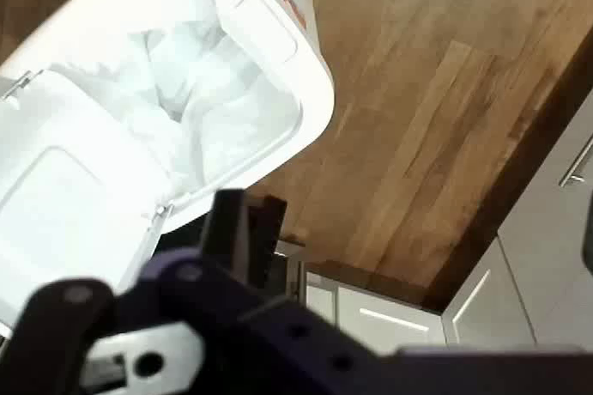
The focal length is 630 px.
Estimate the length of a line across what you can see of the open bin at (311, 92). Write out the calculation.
True size ~ 32.5 cm
Edges: (43, 24), (193, 219)
Size in pixels = sqrt((193 - 43)**2 + (219 - 24)**2) = 246 px
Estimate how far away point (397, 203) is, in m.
1.534
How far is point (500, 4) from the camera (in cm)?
126.2
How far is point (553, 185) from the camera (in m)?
1.290
